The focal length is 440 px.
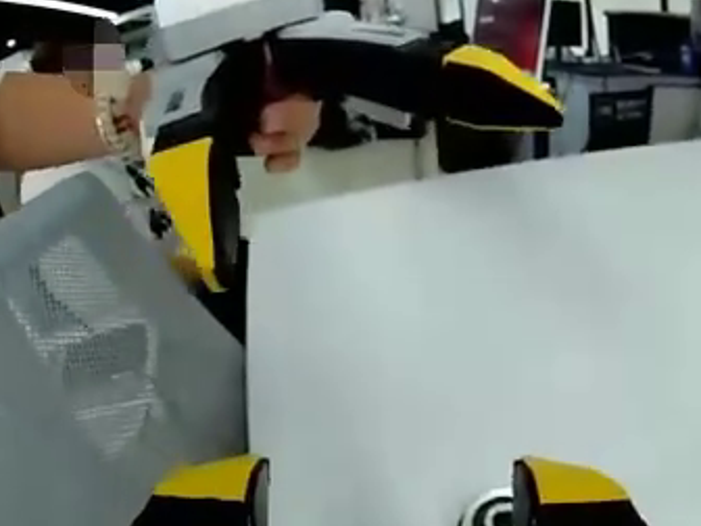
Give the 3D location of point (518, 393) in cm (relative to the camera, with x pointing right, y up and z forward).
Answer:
(10.8, -8.7, 26.6)

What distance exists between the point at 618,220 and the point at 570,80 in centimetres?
177.5

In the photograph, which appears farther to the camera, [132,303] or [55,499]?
[132,303]

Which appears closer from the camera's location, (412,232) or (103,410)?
(103,410)

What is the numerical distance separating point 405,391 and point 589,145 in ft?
6.948

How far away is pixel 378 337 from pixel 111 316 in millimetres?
199

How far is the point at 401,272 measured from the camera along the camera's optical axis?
1.391 ft

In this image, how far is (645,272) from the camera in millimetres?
353

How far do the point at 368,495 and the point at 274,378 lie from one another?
12.4 cm

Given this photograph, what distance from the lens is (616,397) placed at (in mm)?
242

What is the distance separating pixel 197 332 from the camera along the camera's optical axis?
13.14 inches

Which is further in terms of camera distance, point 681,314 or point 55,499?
point 681,314

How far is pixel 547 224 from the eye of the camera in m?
0.467

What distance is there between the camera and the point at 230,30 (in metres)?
0.168

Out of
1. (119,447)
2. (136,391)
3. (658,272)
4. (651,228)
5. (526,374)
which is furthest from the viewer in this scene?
(651,228)

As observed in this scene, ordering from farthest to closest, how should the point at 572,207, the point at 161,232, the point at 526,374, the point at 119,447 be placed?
the point at 161,232, the point at 572,207, the point at 526,374, the point at 119,447

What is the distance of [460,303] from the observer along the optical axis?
365mm

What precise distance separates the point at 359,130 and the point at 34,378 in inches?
158.89

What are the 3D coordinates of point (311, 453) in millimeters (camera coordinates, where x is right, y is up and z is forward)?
(-25, -117, 252)

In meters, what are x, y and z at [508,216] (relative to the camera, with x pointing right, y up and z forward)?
(0.188, 0.056, 0.504)

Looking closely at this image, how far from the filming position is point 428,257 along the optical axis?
1.449 feet

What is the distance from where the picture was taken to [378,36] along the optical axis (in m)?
0.169

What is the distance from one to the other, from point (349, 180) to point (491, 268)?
2.984 m
